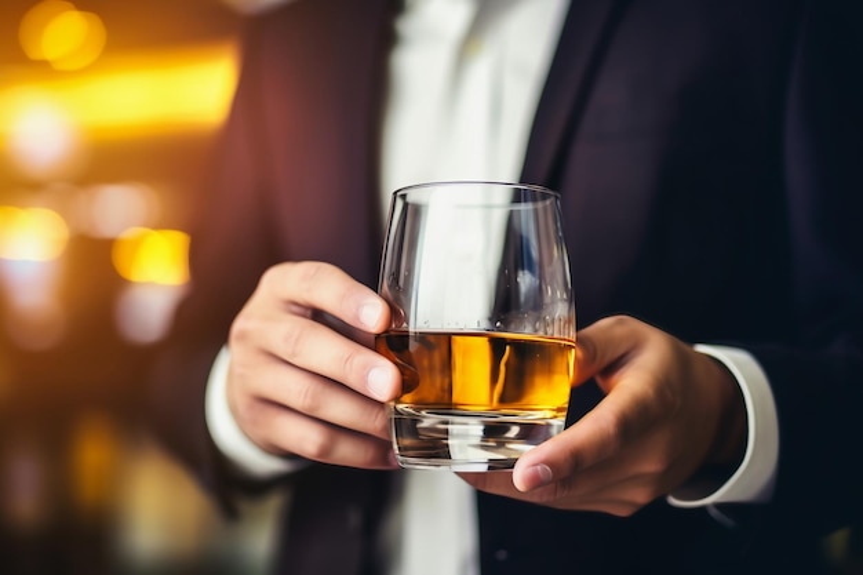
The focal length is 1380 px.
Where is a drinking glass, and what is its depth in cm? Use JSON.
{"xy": [477, 323], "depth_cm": 51.6}
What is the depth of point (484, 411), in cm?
51.4
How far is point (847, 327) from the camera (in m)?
0.69
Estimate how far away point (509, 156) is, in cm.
73.7
